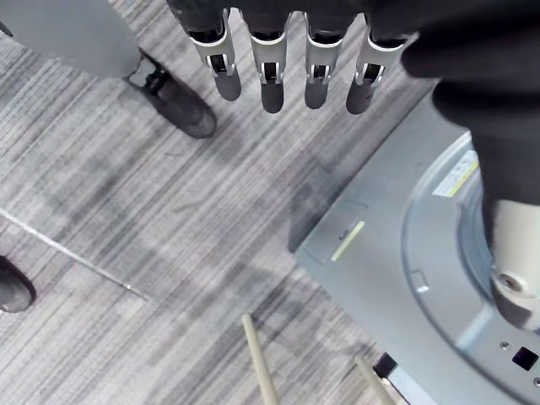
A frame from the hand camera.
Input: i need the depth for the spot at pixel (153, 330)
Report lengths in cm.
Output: Its depth is about 54.9cm.
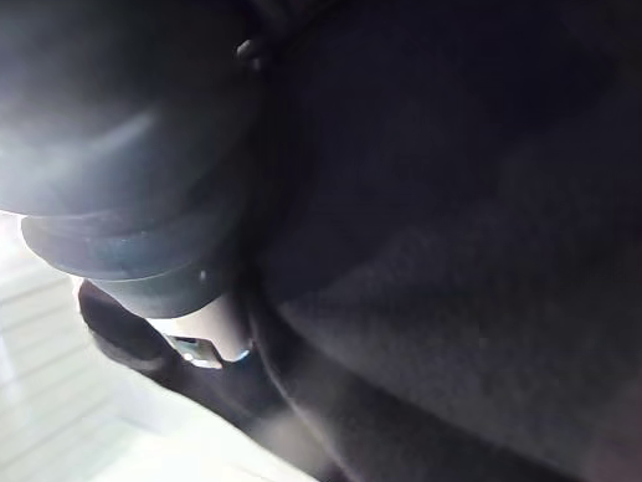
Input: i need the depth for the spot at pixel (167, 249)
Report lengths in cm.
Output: Its depth is about 6.4cm.
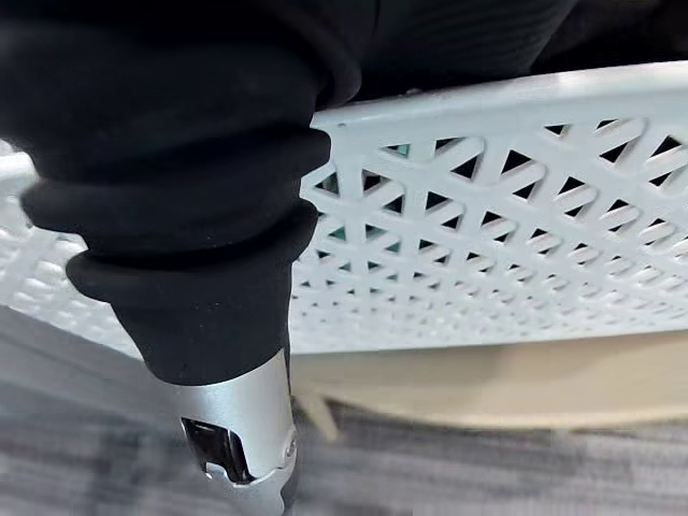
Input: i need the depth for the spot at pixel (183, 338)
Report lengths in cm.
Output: Its depth is about 6.7cm.
